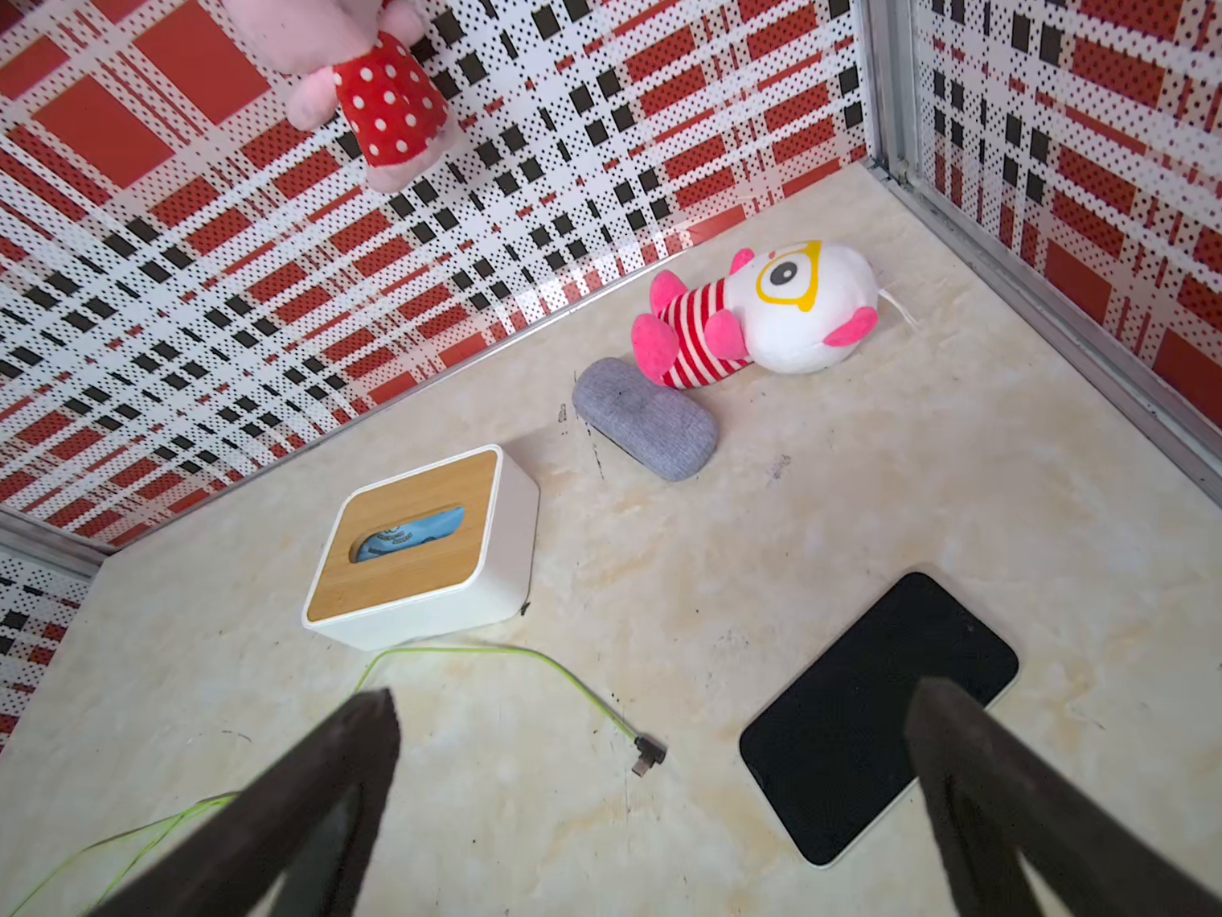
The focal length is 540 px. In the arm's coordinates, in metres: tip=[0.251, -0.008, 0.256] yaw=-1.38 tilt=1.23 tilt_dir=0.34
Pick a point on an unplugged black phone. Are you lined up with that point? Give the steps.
Unplugged black phone: pixel (826, 754)
Going straight down, the gripper lands at: (847, 877)
Error right in the image ≈ 0.002 m
Error up in the image ≈ 0.048 m
Image right, in the arm's axes = (cos(yaw), sin(yaw)) = (cos(-1.38), sin(-1.38)) = (0.190, -0.982)
Image up, in the arm's axes = (-sin(yaw), cos(yaw)) = (0.982, 0.190)
Move = error right × image right + error up × image up = 0.002 × (0.190, -0.982) + 0.048 × (0.982, 0.190) = (0.048, 0.007) m
Target = tip + move = (0.251, -0.008) + (0.048, 0.007) = (0.299, -0.001) m
Distance to move = √(0.048² + 0.007²) = 0.049 m
Lined up (within 0.02 m)? 0.049 ≥ 0.02, so no
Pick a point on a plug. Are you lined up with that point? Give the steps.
Plug: pixel (649, 747)
Going straight down, the gripper lands at: (847, 877)
Error right in the image ≈ -0.101 m
Error up in the image ≈ 0.060 m
Image right, in the arm's axes = (cos(yaw), sin(yaw)) = (cos(-1.38), sin(-1.38)) = (0.190, -0.982)
Image up, in the arm's axes = (-sin(yaw), cos(yaw)) = (0.982, 0.190)
Move = error right × image right + error up × image up = -0.101 × (0.190, -0.982) + 0.060 × (0.982, 0.190) = (0.040, 0.111) m
Target = tip + move = (0.251, -0.008) + (0.040, 0.111) = (0.291, 0.103) m
Distance to move = √(0.040² + 0.111²) = 0.118 m
Lined up (within 0.02 m)? 0.118 ≥ 0.02, so no
